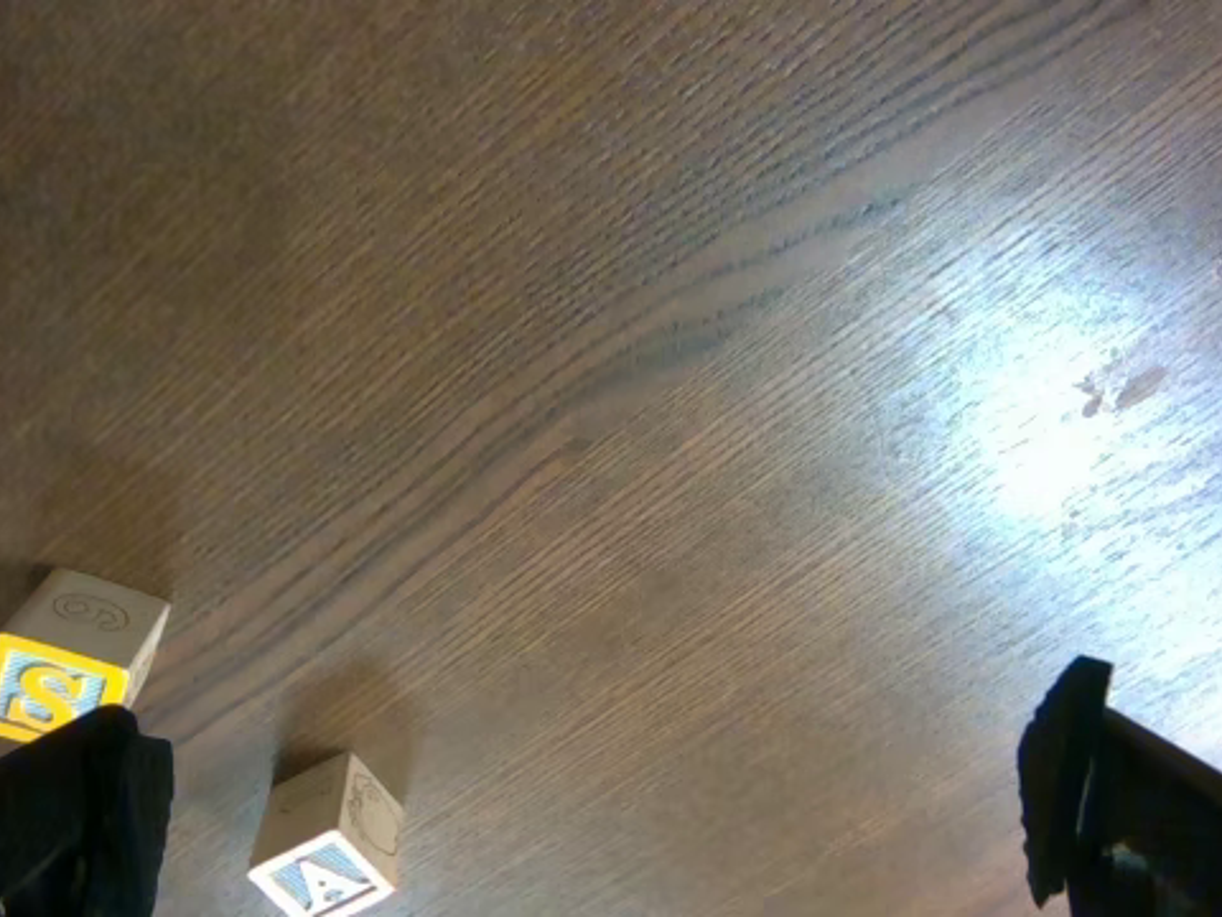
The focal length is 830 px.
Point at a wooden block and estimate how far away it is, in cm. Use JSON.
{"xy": [332, 826], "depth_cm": 22.2}
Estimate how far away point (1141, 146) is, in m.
0.202
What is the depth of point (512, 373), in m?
0.208
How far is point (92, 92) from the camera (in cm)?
17.5
